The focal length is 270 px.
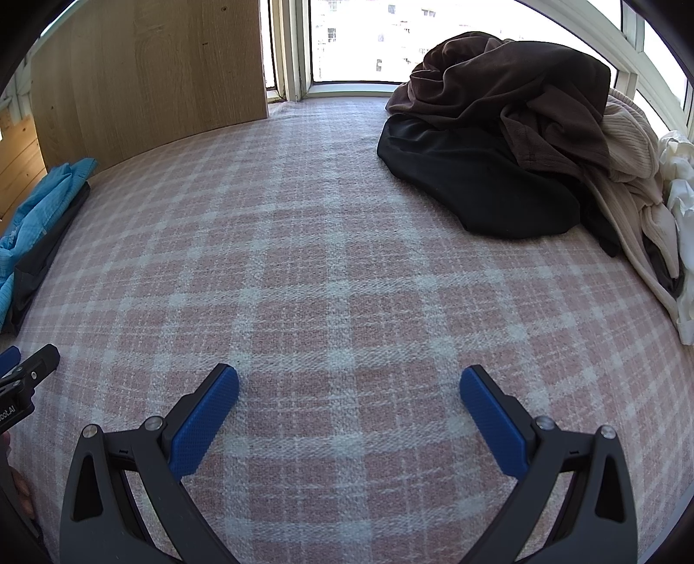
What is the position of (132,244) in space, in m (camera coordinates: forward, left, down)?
(0.161, 0.173, -0.035)

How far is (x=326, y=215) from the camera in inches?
6.68

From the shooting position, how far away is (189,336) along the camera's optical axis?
0.12 meters

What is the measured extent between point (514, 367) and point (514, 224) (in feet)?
0.34

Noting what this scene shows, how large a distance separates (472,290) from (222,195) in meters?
0.19

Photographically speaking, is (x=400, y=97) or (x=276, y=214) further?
(x=400, y=97)

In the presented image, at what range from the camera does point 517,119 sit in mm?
179

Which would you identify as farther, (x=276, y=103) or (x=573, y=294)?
(x=276, y=103)

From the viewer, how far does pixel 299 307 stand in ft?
0.42

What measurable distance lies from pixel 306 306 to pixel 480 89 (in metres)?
0.28

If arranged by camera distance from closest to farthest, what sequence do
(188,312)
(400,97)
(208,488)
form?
(208,488) → (188,312) → (400,97)

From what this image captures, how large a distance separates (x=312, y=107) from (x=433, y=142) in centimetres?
22.3

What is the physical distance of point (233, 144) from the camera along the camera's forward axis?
26.0 cm

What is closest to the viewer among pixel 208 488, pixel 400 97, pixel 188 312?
pixel 208 488

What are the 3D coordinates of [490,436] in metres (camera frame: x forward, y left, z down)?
(0.073, -0.049, 0.051)

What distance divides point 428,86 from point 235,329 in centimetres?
31.2

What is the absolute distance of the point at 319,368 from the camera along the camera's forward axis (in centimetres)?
11.1

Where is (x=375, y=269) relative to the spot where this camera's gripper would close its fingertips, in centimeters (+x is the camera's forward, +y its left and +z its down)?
(1.3, -1.3, -4.7)

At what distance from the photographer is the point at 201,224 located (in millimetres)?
170

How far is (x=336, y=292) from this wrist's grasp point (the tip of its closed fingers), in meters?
0.04

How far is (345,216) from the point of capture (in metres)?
0.17

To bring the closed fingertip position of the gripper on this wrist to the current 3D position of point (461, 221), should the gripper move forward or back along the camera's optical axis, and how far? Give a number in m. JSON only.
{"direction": "forward", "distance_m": 0.032}

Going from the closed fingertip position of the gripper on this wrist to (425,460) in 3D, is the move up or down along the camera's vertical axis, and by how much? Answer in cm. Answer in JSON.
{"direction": "down", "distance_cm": 3.2}

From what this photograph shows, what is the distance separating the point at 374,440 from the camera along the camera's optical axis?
3.65 inches

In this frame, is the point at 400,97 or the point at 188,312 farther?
the point at 400,97

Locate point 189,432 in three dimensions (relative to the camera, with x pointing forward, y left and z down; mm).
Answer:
(63, 49, 44)

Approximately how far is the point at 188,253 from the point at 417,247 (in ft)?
0.48
